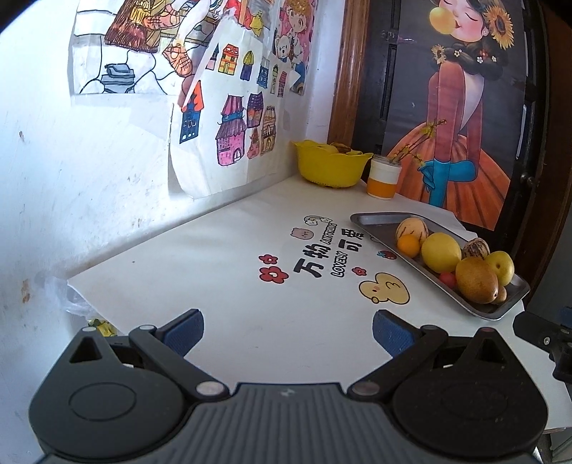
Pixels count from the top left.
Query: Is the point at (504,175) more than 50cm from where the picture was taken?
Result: Yes.
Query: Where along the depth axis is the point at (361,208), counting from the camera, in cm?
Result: 54.4cm.
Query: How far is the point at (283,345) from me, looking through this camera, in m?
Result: Approximately 0.187m.
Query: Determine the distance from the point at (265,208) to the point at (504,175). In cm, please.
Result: Around 102.4cm, point to point.
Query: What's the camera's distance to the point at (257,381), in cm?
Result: It's 15.4cm away.
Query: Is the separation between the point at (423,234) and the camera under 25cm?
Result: No.
